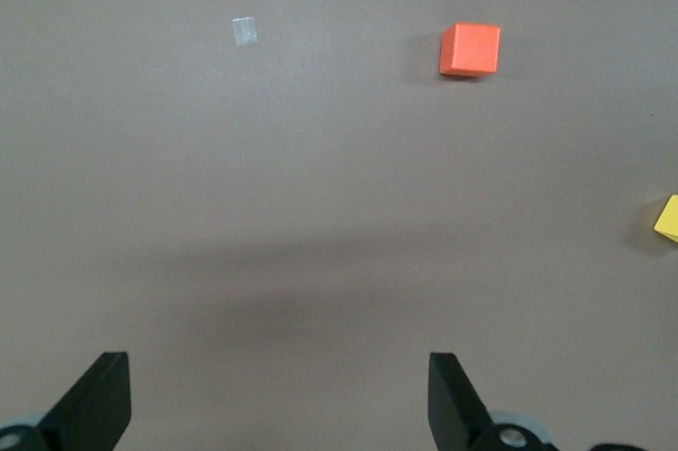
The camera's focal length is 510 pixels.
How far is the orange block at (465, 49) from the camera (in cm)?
52.8
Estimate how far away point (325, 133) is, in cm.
58.2
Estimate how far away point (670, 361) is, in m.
0.630
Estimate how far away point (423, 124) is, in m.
0.587
